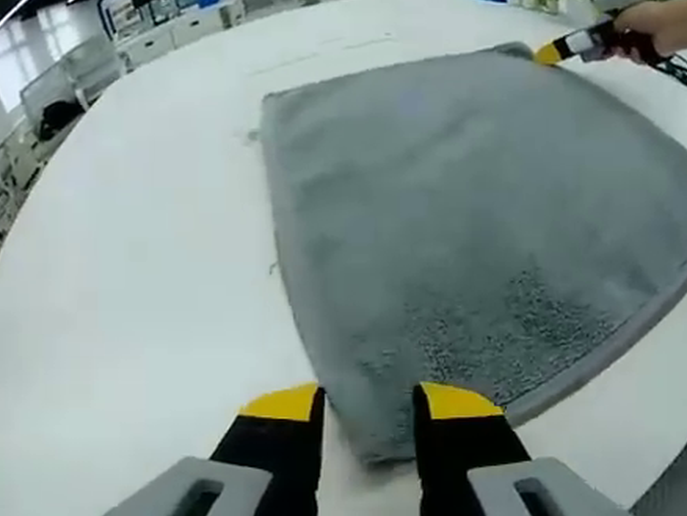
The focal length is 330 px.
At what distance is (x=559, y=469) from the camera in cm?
5.1

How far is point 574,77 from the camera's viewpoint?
11.46 inches

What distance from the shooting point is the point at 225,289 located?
188mm

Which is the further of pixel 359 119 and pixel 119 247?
pixel 359 119

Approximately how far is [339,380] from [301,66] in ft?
1.36

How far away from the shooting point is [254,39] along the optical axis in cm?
60.0

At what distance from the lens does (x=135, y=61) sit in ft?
6.38

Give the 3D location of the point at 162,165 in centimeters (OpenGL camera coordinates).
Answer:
(-19.2, 9.1, -30.1)

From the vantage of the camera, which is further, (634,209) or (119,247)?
(119,247)

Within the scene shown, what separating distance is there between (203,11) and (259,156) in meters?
2.61

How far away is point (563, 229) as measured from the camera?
167 mm

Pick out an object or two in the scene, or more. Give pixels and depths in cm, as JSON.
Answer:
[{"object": "grey towel", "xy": [488, 215], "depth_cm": 18.6}, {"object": "white table", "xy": [129, 264], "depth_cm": 21.8}]

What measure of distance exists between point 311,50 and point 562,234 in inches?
18.23

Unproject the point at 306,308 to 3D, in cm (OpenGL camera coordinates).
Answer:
(-1.9, -2.6, -17.0)

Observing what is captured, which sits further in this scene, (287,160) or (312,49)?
(312,49)

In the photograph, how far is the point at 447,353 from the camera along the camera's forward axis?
0.14 metres

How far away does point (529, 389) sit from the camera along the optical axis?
0.394ft

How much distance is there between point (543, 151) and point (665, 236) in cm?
11.7
